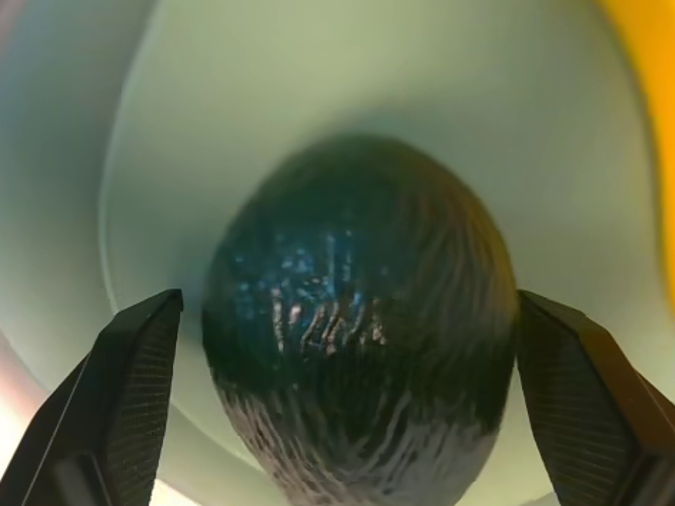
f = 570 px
The photo places the avocado seen at (361, 326) at a depth of 9.7 cm.
Relative to the camera, pixel (5, 239) sits at a depth of 12.8 cm.
Along the camera's viewing axis, pixel (33, 340) is 13.4 cm out.
Pixel (95, 113) appears at a camera distance of 12.6 cm.
Going straight from pixel (33, 340) to pixel (175, 82) covers 7.2 cm.
The straight-line distance between pixel (5, 239) and the avocado seen at (361, 326) is 9.0 cm.
